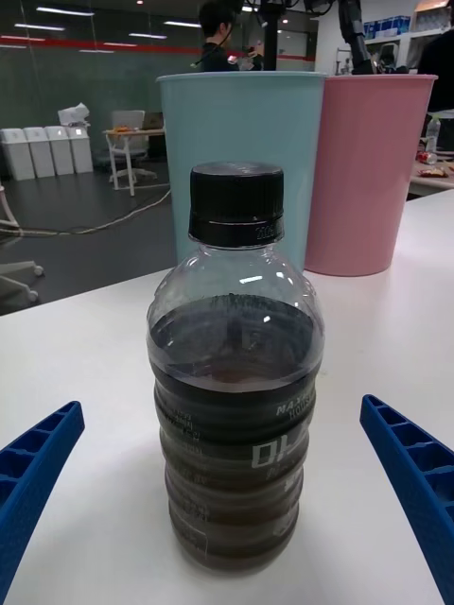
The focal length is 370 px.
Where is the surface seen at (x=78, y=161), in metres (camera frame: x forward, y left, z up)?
(5.721, 2.270, 2.223)

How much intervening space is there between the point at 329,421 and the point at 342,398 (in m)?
0.03

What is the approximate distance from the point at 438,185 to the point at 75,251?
2533 millimetres

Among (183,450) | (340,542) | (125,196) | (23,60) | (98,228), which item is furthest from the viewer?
(23,60)

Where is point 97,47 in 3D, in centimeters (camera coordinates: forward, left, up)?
(579.4, 201.0, 405.2)

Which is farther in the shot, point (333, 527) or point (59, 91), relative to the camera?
point (59, 91)

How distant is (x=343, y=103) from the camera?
381 millimetres

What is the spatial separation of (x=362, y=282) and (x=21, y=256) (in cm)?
300.0

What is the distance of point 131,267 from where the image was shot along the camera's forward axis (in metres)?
2.64

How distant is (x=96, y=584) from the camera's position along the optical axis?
17.1 centimetres

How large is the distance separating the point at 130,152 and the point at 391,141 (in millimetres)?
5146

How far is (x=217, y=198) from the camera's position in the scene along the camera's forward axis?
10.9 cm

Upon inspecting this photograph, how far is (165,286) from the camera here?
0.428 ft

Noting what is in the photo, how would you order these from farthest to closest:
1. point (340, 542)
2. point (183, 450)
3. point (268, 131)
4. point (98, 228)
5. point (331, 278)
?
point (98, 228)
point (331, 278)
point (268, 131)
point (340, 542)
point (183, 450)

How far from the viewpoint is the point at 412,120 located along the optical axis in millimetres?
394

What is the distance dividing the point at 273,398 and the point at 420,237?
1.913 ft

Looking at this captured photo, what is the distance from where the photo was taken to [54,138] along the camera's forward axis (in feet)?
17.85

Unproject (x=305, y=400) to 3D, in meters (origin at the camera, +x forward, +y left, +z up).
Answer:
(0.138, -0.030, -0.036)

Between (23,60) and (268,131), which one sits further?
(23,60)

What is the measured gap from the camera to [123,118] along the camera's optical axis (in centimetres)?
475.5

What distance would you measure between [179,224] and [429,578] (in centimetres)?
33.8

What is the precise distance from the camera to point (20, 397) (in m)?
0.29

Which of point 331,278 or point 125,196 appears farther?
point 125,196
